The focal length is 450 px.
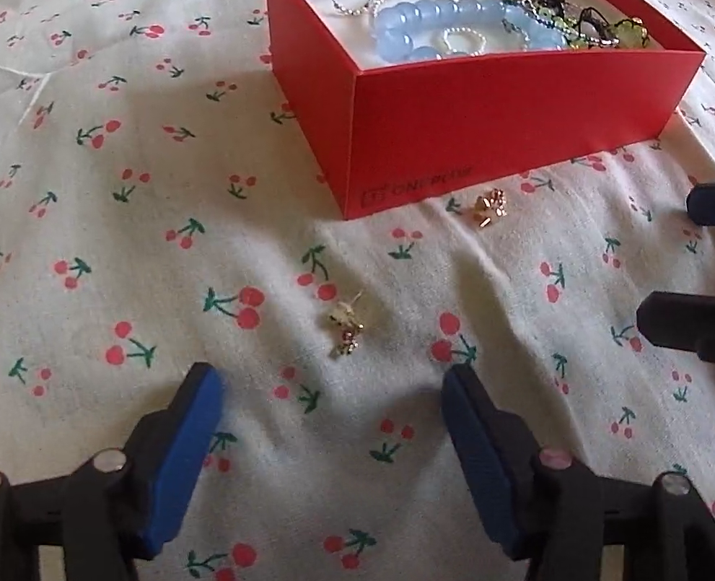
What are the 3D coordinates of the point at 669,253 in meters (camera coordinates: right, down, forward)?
(0.129, -0.013, 0.150)

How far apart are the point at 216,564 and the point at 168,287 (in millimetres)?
79

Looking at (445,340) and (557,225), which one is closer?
(445,340)

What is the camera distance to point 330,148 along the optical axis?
135 millimetres

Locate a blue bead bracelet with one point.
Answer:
[405,24]

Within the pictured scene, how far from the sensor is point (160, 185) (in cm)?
13.5

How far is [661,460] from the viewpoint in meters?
0.116

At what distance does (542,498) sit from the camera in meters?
0.071

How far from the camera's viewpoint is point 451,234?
0.475 ft

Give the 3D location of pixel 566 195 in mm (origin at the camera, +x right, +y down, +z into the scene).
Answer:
(82, -35, 157)

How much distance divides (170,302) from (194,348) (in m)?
0.016

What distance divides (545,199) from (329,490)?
0.125 meters

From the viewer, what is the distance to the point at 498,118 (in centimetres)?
12.8

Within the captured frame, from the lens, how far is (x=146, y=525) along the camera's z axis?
2.45 inches

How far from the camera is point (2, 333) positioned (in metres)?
0.106

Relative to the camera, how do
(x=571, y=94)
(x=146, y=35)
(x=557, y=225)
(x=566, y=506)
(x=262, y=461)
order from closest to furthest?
(x=566, y=506)
(x=262, y=461)
(x=571, y=94)
(x=557, y=225)
(x=146, y=35)

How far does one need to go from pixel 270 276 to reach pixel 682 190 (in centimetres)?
18.9

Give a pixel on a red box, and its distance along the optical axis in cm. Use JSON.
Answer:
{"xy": [493, 125], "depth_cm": 13.0}

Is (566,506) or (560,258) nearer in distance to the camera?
(566,506)
